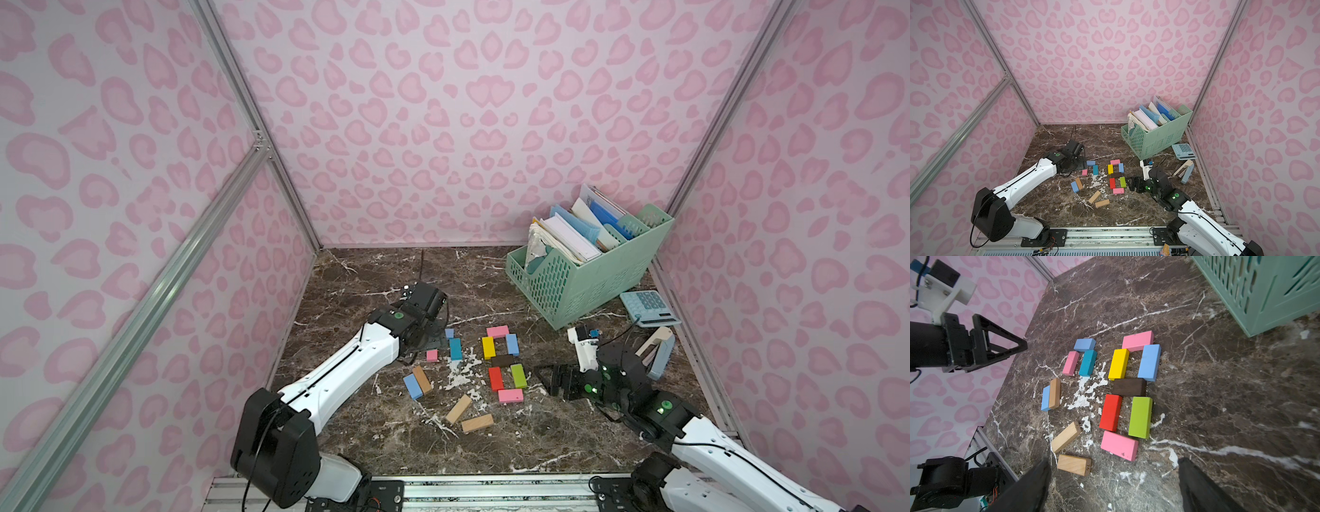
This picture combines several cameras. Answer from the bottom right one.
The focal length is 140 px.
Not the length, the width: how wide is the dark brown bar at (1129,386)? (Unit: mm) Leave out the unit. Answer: 32
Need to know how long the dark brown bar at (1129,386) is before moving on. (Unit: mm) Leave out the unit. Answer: 63
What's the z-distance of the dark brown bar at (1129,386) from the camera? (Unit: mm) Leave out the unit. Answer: 258
